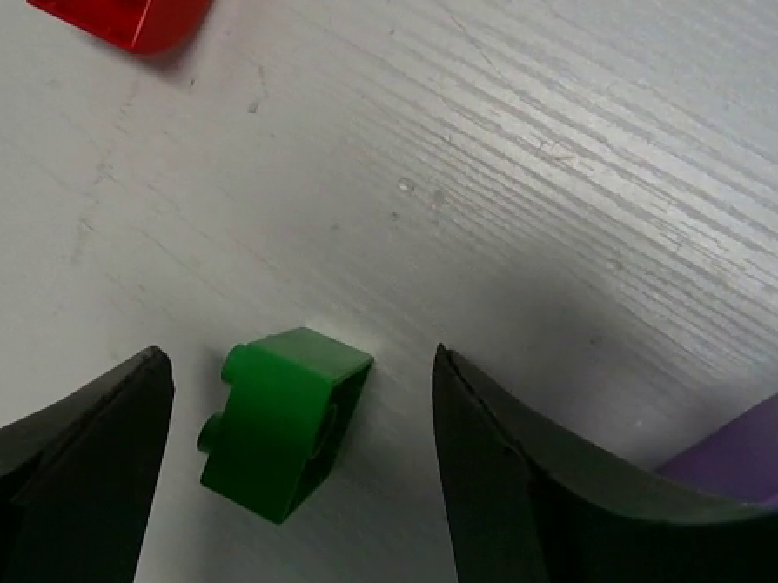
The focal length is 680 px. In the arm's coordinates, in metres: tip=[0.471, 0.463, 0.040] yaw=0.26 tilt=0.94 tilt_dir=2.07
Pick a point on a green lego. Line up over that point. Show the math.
Green lego: at (286, 428)
Going straight down, the gripper lands at: (300, 366)
Error right in the image ~ 0.003 m
Error up in the image ~ -0.010 m
Image right, in the arm's axes = (cos(yaw), sin(yaw)) = (cos(0.26), sin(0.26)) = (0.966, 0.257)
Image up, in the arm's axes = (-sin(yaw), cos(yaw)) = (-0.257, 0.966)
Move = error right * image right + error up * image up = 0.003 * (0.966, 0.257) + (-0.010) * (-0.257, 0.966) = (0.005, -0.009) m
New position = tip + move = (0.471, 0.463) + (0.005, -0.009) = (0.476, 0.454) m
Length of the move = sqrt(0.005**2 + (-0.009)**2) = 0.010 m
Lined up to begin with (within 0.02 m)? 0.010 < 0.02, so yes
